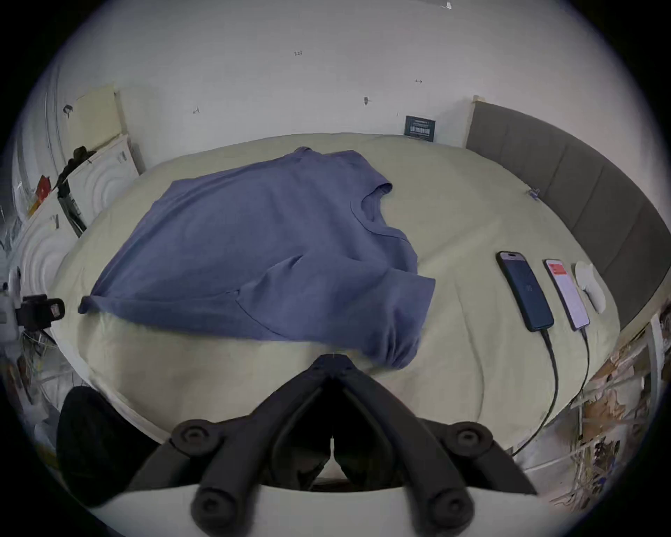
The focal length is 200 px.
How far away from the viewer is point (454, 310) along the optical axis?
0.209 m

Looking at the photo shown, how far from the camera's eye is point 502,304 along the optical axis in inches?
8.24

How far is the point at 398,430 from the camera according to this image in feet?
0.150

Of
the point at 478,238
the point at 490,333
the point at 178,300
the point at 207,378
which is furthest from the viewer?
the point at 478,238

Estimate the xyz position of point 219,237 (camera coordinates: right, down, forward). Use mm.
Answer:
(-191, -52, 288)

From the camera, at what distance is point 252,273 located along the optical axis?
242mm

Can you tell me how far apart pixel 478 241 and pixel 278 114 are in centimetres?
108.2

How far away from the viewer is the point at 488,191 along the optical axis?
0.404 m

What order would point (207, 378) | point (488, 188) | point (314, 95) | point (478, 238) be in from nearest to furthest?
point (207, 378) → point (478, 238) → point (488, 188) → point (314, 95)

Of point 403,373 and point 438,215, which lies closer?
point 403,373

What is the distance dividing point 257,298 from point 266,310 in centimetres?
2.0

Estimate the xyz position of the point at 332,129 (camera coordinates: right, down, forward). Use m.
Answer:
(-0.017, -0.740, 0.886)

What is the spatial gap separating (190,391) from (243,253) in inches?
7.63

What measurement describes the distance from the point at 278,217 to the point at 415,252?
0.220m

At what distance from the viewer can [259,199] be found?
0.348 m

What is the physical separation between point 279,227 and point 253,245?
0.164ft

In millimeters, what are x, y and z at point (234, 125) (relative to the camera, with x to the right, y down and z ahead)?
(-568, -804, 827)

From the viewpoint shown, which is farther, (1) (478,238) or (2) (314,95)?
(2) (314,95)

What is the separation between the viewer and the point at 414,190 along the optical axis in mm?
389

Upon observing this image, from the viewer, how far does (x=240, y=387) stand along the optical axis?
0.159m

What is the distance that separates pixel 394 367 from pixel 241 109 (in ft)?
4.145

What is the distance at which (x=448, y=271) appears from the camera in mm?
246
